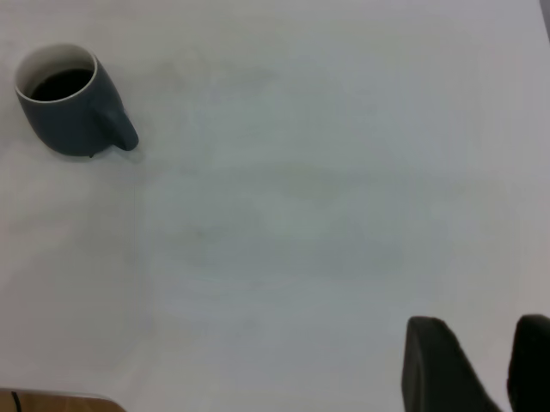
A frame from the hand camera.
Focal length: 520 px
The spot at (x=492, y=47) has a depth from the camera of 64.4 cm.
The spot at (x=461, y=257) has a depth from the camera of 51.3 cm.
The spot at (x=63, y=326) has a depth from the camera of 48.0 cm.
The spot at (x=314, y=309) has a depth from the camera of 48.7 cm.
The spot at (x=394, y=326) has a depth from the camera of 48.0 cm.
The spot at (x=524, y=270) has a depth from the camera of 50.7 cm.
